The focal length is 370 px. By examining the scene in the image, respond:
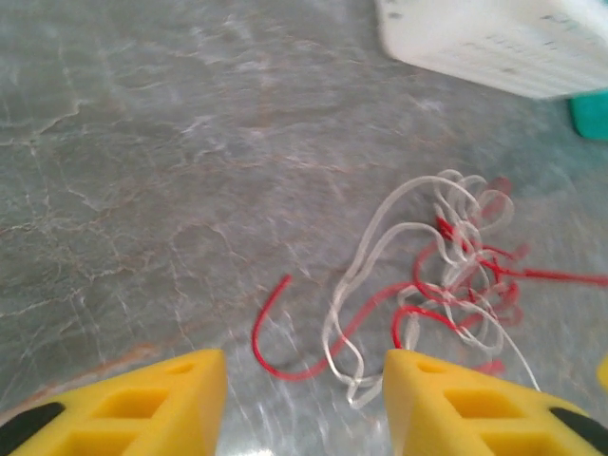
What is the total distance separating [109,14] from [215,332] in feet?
0.45

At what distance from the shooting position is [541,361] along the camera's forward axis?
28.3 cm

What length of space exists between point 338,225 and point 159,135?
0.318 ft

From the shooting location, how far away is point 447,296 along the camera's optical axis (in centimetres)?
23.5

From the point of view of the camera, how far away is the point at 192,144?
160 millimetres

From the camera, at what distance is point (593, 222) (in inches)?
14.56

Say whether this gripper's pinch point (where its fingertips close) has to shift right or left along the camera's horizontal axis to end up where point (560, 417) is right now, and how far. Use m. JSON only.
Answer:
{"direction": "right", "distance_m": 0.041}

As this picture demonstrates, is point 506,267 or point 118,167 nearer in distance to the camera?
point 118,167

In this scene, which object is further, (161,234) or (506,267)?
(506,267)

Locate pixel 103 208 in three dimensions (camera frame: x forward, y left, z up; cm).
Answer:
(13.9, 7.3, 0.8)

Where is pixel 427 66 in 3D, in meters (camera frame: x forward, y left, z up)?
(0.240, -0.083, 0.104)

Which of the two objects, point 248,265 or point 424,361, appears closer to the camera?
point 424,361

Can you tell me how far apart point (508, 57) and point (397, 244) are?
0.409 feet

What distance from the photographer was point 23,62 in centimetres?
13.2

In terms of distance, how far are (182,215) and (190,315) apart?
0.135 feet

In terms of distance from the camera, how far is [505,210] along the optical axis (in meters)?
0.28

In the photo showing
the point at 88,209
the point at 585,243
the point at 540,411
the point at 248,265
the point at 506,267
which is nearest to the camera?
the point at 540,411

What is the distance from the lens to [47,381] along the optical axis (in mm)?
123

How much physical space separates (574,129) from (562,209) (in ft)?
0.32

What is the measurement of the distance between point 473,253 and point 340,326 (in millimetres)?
125

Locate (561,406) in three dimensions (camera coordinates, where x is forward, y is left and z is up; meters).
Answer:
(0.065, -0.046, -0.031)

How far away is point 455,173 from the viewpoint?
0.845 ft

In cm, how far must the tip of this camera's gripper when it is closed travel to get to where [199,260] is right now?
7.8

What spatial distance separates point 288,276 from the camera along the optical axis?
0.18m

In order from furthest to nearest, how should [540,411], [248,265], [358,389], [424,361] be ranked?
[358,389] → [248,265] → [424,361] → [540,411]

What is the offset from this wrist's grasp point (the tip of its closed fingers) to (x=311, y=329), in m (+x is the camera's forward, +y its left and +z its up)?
(0.085, -0.004, -0.013)

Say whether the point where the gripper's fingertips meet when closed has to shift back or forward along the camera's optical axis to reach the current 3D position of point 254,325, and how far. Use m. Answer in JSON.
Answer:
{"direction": "forward", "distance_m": 0.070}
